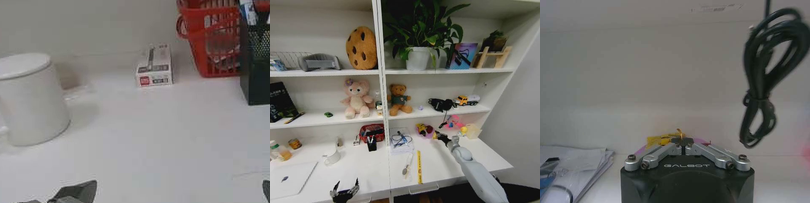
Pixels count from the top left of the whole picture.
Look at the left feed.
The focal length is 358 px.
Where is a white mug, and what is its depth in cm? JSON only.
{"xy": [25, 99], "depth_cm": 42.7}
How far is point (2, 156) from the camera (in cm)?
43.7
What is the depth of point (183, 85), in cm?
56.7
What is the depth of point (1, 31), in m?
0.748
